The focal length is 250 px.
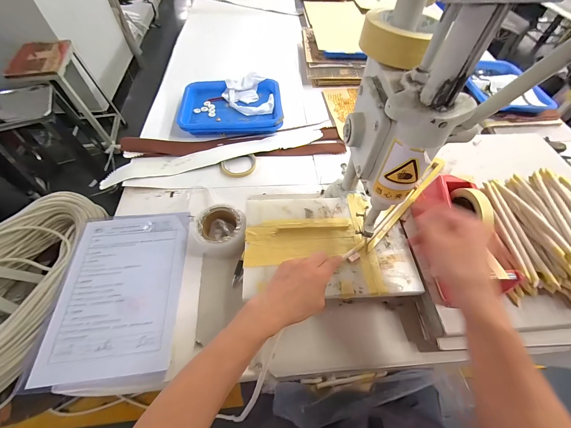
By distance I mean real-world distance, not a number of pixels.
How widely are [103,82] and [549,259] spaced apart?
205.3 cm

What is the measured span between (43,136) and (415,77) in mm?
2112

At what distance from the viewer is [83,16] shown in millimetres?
1436

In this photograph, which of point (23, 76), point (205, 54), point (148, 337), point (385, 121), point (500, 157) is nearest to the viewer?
point (385, 121)

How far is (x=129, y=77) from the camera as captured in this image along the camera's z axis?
76.66 inches

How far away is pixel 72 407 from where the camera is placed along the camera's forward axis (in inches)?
37.05

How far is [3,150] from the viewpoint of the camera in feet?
3.47

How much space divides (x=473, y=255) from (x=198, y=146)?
2.060 ft

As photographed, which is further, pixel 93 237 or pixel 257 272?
pixel 93 237

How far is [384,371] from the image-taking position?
21.82 inches

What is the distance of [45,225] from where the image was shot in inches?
29.67

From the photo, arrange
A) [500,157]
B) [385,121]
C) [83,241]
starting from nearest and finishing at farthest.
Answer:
[385,121]
[83,241]
[500,157]

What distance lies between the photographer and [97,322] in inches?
16.90

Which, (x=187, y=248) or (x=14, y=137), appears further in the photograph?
(x=14, y=137)

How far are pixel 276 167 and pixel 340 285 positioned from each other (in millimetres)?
347

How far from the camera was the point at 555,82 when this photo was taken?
1650mm

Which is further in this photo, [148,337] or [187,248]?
[187,248]

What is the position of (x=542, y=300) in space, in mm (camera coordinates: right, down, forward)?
(413, 139, 409)

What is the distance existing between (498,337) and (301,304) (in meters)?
0.22

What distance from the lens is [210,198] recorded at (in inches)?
23.07

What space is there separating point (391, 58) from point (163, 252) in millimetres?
497

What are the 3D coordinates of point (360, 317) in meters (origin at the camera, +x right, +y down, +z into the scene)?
(0.133, 0.186, 0.454)

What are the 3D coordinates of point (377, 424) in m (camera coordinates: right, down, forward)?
(0.191, 0.437, 0.528)
